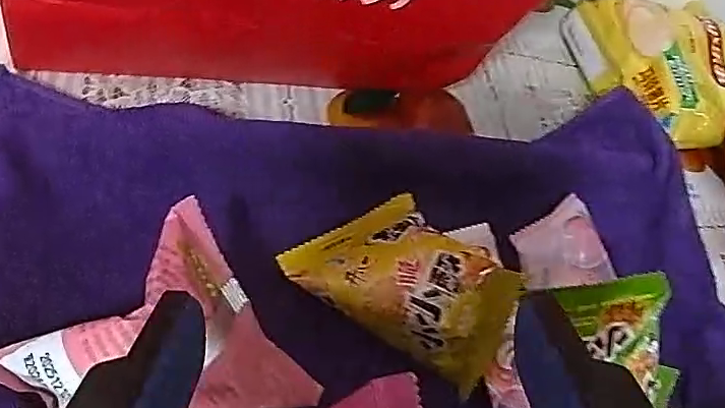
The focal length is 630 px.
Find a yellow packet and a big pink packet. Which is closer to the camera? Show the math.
Yellow packet: pixel (429, 293), depth: about 21.5 cm
Big pink packet: pixel (248, 376), depth: about 17.5 cm
Depths: 17.5 < 21.5
Closer: big pink packet
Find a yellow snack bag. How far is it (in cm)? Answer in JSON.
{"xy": [677, 59], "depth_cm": 34.8}
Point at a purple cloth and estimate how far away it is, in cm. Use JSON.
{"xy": [62, 188], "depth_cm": 20.6}
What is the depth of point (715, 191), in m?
0.39
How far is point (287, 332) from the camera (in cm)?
23.1
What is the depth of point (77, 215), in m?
0.21
